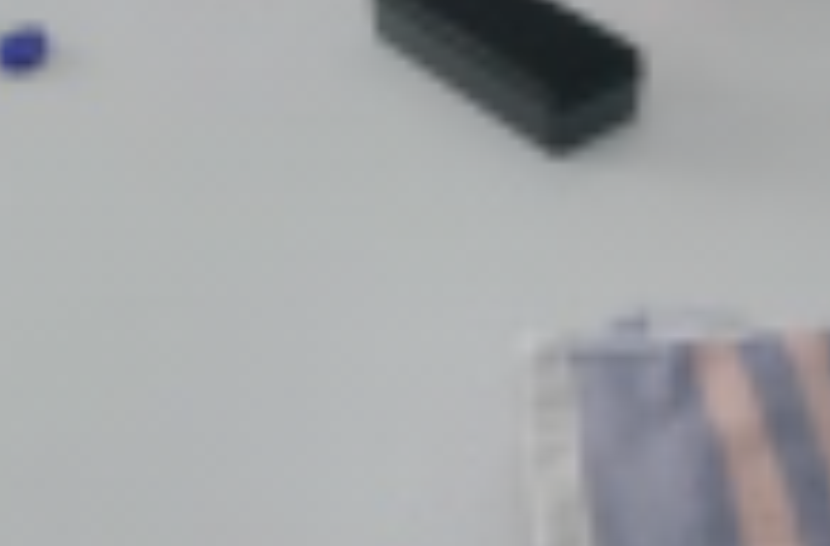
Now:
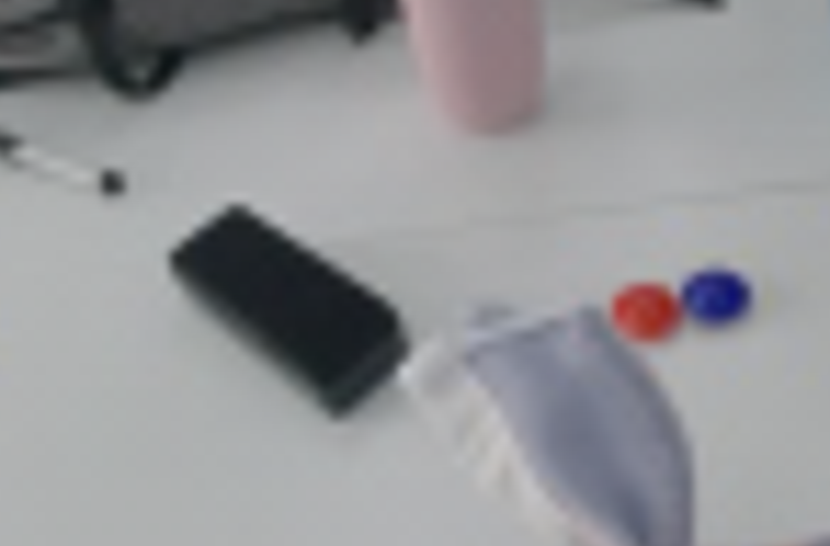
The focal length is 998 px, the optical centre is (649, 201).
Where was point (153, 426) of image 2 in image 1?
[326, 134]
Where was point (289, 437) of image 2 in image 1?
[492, 167]
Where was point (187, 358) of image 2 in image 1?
[372, 81]
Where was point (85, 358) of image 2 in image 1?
[244, 67]
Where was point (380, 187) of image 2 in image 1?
out of view
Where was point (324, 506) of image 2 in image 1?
[535, 229]
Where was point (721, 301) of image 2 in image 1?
out of view
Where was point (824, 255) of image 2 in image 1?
out of view
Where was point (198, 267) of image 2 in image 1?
out of view
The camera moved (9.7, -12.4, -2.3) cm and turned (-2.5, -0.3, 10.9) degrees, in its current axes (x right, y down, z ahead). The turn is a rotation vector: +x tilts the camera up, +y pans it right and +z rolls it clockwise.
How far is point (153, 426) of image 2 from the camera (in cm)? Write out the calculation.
Same point in image 1: (326, 134)
Lens distortion: too large to triangulate
Estimated depth ≈ 41.5 cm
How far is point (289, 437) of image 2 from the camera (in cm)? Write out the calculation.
Same point in image 1: (492, 167)
Lens distortion: too large to triangulate
Estimated depth ≈ 41.2 cm
